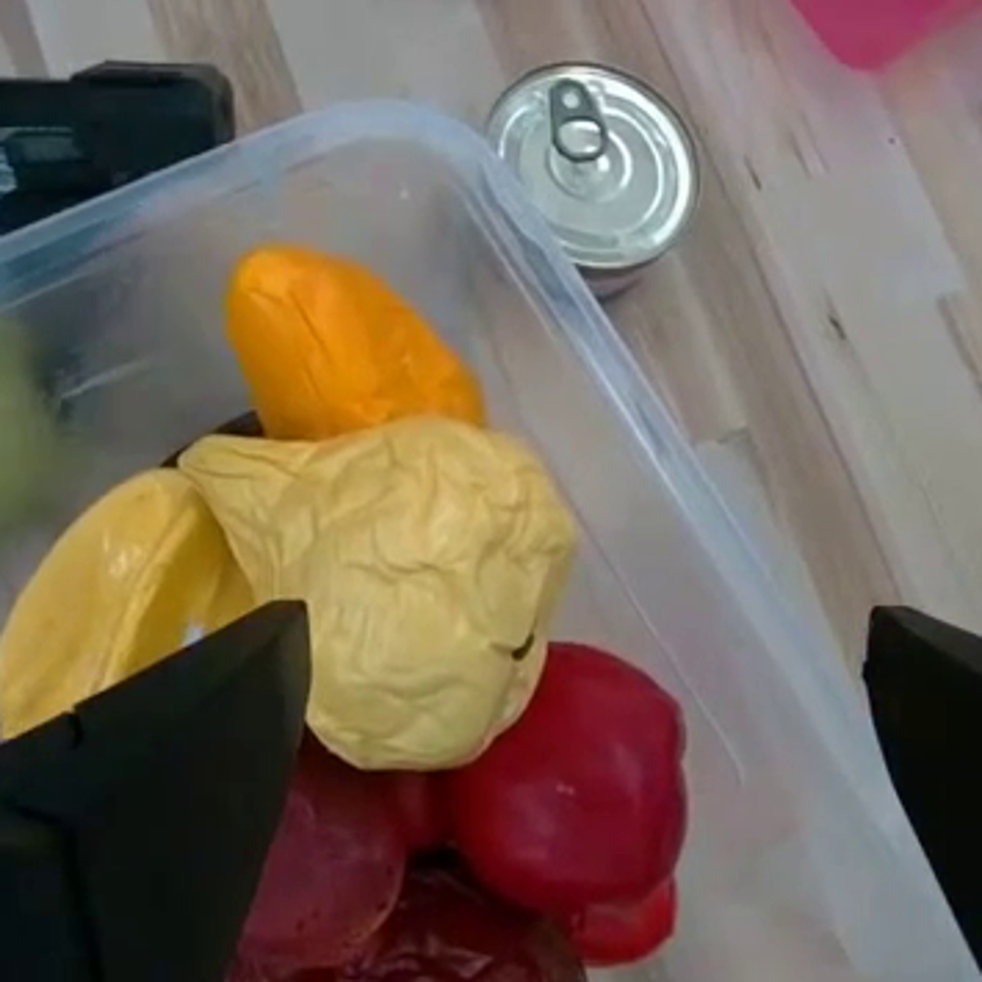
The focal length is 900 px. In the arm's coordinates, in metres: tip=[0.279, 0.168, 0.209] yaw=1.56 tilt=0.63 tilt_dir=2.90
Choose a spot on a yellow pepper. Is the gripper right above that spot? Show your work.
Yellow pepper: pixel (408, 596)
Going straight down, the gripper lands at: (502, 667)
Offset right in the image ≈ -0.018 m
Offset up in the image ≈ 0.013 m
Image right, in the arm's axes = (cos(yaw), sin(yaw)) = (cos(1.56), sin(1.56)) = (0.011, 1.000)
Image up, in the arm's axes = (-sin(yaw), cos(yaw)) = (-1.000, 0.011)
Move = offset right * image right + offset up * image up = -0.018 * (0.011, 1.000) + 0.013 * (-1.000, 0.011) = (-0.013, -0.018) m
Goal = tip + move = (0.279, 0.168) + (-0.013, -0.018) = (0.266, 0.150) m
Length of the move = sqrt((-0.013)^2 + (-0.018)^2) = 0.022 m
Lined up (within 0.02 m)? 0.022 >= 0.02, so no
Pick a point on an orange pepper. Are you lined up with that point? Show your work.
Orange pepper: pixel (344, 341)
Going straight down, the gripper lands at: (502, 667)
Offset right in the image ≈ -0.033 m
Offset up in the image ≈ 0.070 m
Image right, in the arm's axes = (cos(yaw), sin(yaw)) = (cos(1.56), sin(1.56)) = (0.011, 1.000)
Image up, in the arm's axes = (-sin(yaw), cos(yaw)) = (-1.000, 0.011)
Move = offset right * image right + offset up * image up = -0.033 * (0.011, 1.000) + 0.070 * (-1.000, 0.011) = (-0.070, -0.032) m
Goal = tip + move = (0.279, 0.168) + (-0.070, -0.032) = (0.209, 0.136) m
Length of the move = sqrt((-0.070)^2 + (-0.032)^2) = 0.077 m
Lined up (within 0.02 m)? 0.077 >= 0.02, so no
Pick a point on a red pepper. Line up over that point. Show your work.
Red pepper: pixel (573, 775)
Going straight down, the gripper lands at: (502, 667)
Offset right in the image ≈ 0.021 m
Offset up in the image ≈ -0.022 m
Image right, in the arm's axes = (cos(yaw), sin(yaw)) = (cos(1.56), sin(1.56)) = (0.011, 1.000)
Image up, in the arm's axes = (-sin(yaw), cos(yaw)) = (-1.000, 0.011)
Move = offset right * image right + offset up * image up = 0.021 * (0.011, 1.000) + (-0.022) * (-1.000, 0.011) = (0.022, 0.021) m
Goal = tip + move = (0.279, 0.168) + (0.022, 0.021) = (0.301, 0.189) m
Length of the move = sqrt(0.022^2 + 0.021^2) = 0.030 m
Lined up before moving (within 0.02 m)? 0.030 >= 0.02, so no
